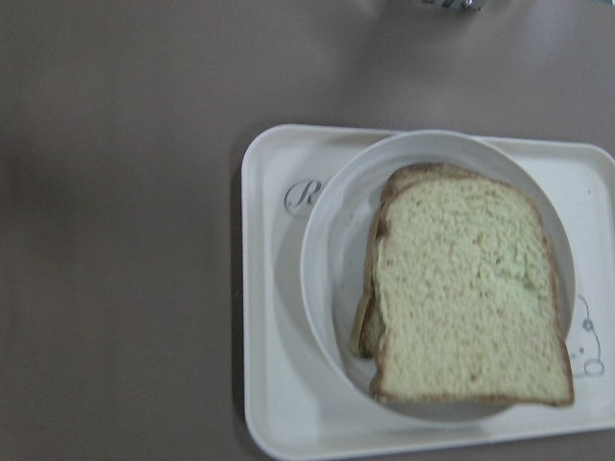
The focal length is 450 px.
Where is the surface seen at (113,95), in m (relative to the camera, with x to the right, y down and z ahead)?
(-0.125, -0.089, 0.289)

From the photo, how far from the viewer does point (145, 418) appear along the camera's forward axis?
0.27 m

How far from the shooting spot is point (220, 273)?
288mm

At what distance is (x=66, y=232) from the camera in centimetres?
27.1

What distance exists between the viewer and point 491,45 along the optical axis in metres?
0.36

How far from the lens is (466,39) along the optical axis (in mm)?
360

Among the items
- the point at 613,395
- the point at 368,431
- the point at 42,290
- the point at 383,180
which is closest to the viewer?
the point at 42,290

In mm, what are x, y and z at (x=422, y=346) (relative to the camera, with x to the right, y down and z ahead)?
(70, 69, 274)

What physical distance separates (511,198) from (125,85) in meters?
0.27

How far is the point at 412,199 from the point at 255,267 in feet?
0.37

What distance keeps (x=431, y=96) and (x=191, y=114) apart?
0.595ft

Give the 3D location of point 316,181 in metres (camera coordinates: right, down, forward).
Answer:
(0.006, -0.036, 0.311)

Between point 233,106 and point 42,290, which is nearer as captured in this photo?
point 42,290

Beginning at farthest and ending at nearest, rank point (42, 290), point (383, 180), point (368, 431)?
point (383, 180) → point (368, 431) → point (42, 290)

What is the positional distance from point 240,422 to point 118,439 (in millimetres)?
71

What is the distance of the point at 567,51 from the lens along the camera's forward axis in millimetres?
383

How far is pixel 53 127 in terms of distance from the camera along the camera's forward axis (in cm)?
27.8

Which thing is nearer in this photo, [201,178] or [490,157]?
[201,178]

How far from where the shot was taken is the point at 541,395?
27.9 centimetres

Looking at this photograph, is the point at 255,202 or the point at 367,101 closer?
the point at 255,202

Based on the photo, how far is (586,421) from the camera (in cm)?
32.9

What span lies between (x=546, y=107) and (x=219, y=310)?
0.31 metres

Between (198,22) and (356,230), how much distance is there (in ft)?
0.59
